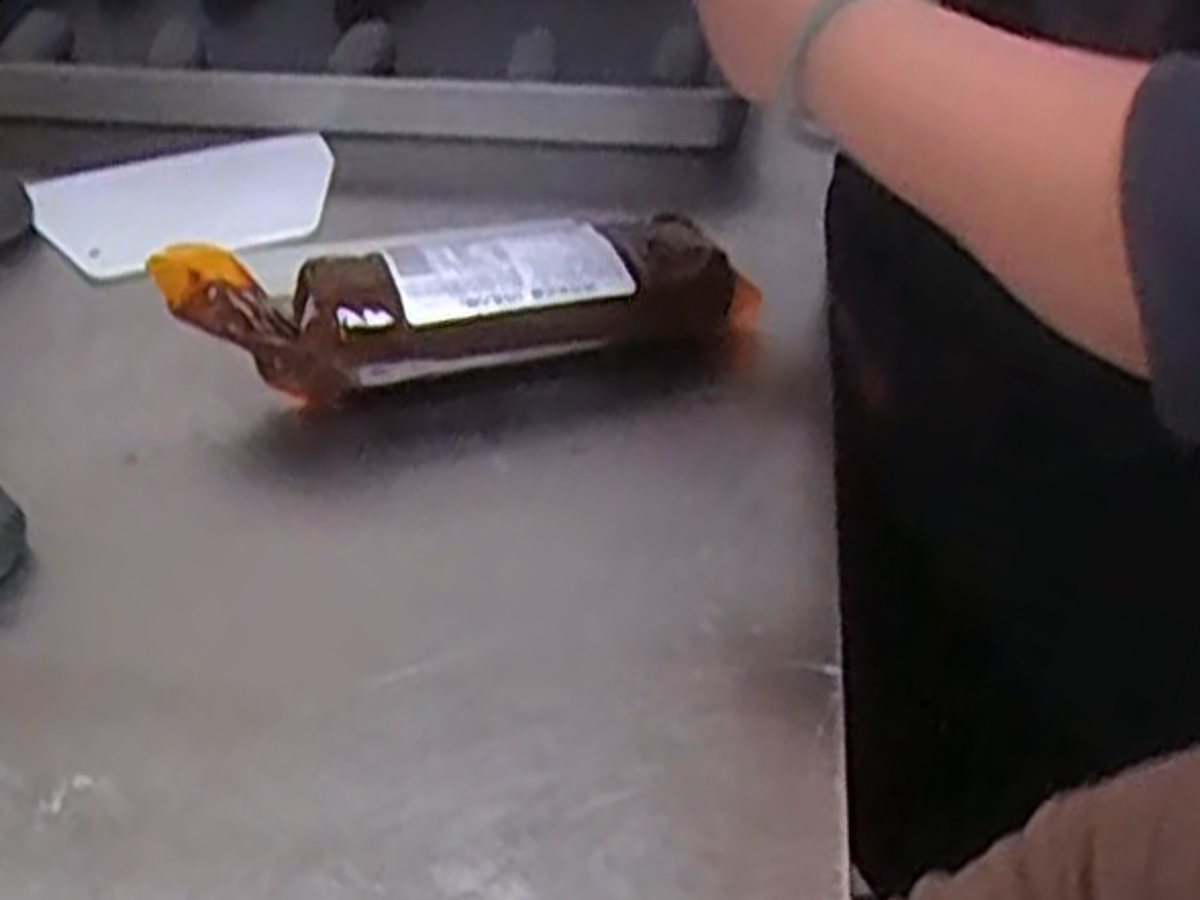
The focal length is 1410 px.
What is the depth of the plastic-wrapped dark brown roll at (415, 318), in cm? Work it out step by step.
Edges: (176, 318), (746, 276)
Actual span: about 29.2 cm
Span in the image = sqrt((746 - 176)^2 + (318 - 276)^2) = 572 px
Distance from the camera = focal length * actual span / span in the image = 1410 * 29.2 / 572 = 72.0 cm
